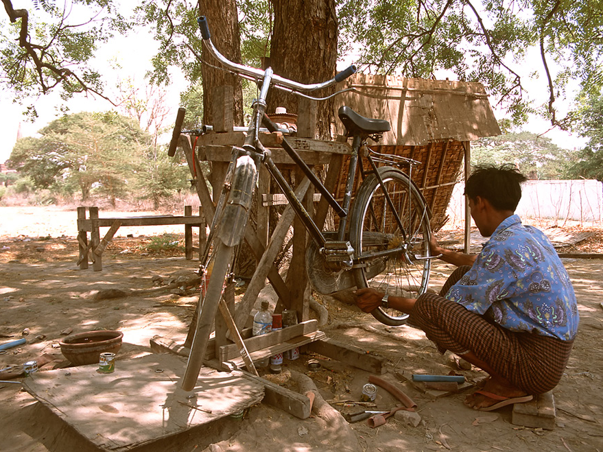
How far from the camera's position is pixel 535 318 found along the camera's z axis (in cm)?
255

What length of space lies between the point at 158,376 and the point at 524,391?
2202 millimetres

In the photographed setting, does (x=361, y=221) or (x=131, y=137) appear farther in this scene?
(x=131, y=137)

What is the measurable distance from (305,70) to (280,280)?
2.52m

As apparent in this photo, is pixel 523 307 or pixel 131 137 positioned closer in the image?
pixel 523 307

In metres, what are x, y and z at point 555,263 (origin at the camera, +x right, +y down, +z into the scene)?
(1.49, 0.22, 2.68)

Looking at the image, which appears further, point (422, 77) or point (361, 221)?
point (422, 77)

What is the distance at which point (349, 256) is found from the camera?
10.4 ft

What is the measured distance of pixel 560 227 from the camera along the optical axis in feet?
41.6

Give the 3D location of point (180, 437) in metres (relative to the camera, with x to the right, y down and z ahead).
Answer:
(-0.61, 1.08, 2.27)

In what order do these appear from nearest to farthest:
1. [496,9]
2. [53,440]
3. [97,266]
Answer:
[53,440] → [97,266] → [496,9]

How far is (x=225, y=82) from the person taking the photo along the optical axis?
5.72 meters

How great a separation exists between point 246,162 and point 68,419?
1.50 meters

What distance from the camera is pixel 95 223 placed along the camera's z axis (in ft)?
24.6

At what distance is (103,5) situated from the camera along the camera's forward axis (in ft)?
36.6

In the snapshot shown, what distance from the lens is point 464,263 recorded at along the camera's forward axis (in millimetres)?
3509

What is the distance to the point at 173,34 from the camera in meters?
10.7

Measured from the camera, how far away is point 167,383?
8.61ft

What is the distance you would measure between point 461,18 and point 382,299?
9.59 metres

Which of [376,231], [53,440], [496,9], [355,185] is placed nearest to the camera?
[53,440]

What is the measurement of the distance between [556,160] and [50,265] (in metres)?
46.3

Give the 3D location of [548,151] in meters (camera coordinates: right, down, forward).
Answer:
(23.99, -7.21, 44.33)

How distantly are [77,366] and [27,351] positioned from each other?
43.0 inches
